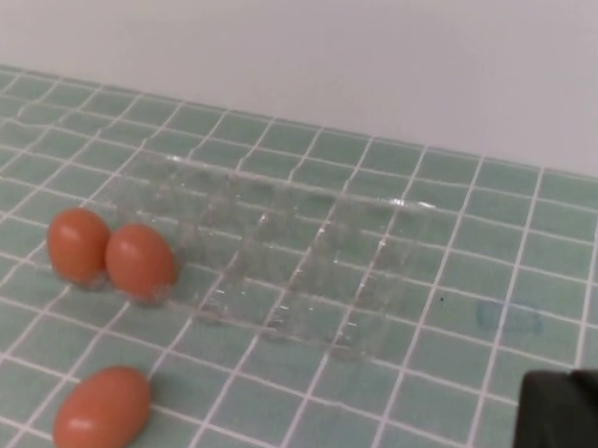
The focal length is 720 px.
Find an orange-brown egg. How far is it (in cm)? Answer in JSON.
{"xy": [77, 232], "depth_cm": 47.5}
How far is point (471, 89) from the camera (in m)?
0.580
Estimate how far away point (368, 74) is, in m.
0.608
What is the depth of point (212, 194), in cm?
59.0
